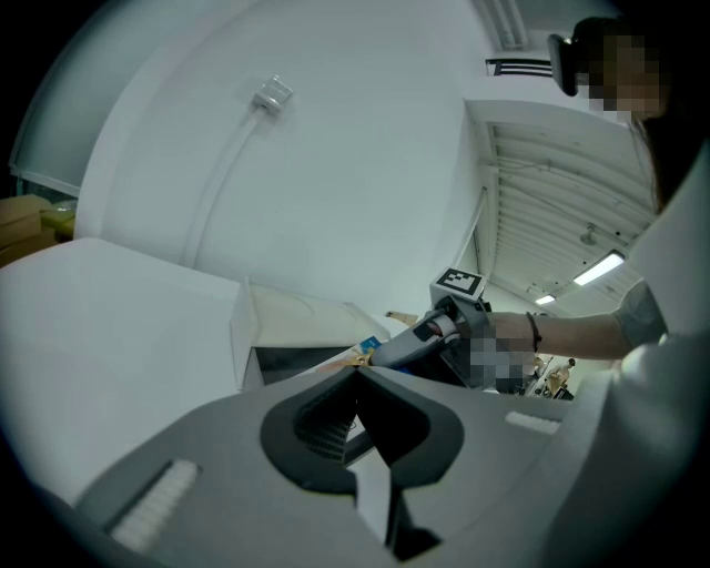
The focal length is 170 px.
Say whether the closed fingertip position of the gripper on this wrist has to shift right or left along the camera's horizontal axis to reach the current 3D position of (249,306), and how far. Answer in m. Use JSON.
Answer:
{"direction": "left", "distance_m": 0.133}

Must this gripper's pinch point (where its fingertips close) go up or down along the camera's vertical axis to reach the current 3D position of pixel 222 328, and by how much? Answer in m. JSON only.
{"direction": "down", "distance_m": 0.025}

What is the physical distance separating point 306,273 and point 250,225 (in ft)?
0.862

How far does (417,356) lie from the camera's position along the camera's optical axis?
174 millimetres

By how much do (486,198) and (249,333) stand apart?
2.579 meters

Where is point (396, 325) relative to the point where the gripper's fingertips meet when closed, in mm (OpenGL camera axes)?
(187, -139, -629)

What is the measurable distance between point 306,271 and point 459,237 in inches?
66.09

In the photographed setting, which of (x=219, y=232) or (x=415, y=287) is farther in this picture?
(x=415, y=287)

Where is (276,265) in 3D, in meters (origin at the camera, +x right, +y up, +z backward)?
(-0.256, 0.059, -0.526)

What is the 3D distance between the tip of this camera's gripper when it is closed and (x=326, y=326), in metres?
0.152

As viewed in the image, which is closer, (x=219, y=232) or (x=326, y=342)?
(x=326, y=342)

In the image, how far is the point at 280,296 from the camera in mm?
258

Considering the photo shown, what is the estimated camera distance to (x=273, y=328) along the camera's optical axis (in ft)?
0.604

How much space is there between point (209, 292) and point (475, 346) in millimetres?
465

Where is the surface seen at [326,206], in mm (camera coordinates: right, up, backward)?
(-95, 268, -551)

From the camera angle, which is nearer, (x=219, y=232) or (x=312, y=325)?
(x=312, y=325)

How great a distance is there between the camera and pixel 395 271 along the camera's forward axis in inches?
39.68

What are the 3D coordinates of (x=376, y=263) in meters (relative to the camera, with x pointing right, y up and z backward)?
(0.118, 0.104, -0.859)

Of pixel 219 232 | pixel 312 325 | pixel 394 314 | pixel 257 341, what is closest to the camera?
pixel 257 341

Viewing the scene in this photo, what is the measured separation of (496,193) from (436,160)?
5.406ft

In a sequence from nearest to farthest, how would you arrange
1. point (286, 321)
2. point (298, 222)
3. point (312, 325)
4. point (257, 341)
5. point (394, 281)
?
point (257, 341) → point (286, 321) → point (312, 325) → point (298, 222) → point (394, 281)

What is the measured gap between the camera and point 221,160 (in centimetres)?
29.4

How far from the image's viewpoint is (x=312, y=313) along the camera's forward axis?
0.879ft

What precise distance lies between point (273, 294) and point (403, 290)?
1.055 m

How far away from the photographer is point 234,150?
0.303 metres

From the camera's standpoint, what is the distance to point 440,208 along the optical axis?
1.058m

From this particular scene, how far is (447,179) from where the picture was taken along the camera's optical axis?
3.180ft
